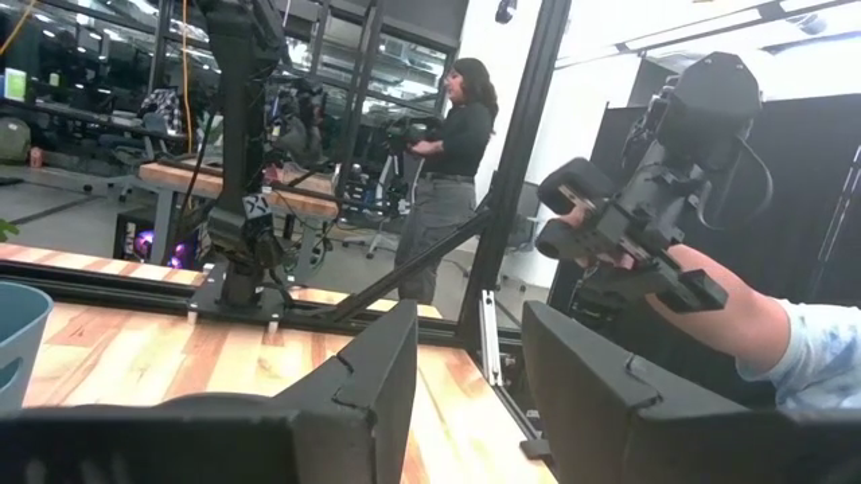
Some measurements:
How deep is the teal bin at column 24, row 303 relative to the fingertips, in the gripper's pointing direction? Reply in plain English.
Depth-wise, along the approach, the teal bin at column 24, row 303 lies in front of the fingers by 7.6 in.
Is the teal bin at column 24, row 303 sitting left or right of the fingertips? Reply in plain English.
In this image, the teal bin at column 24, row 303 sits on the gripper's left.
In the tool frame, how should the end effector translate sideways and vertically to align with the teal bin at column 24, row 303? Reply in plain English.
In the end effector's frame, pointing the fingers straight at the teal bin at column 24, row 303 calls for a shift of 12.6 in to the left and 3.8 in down.
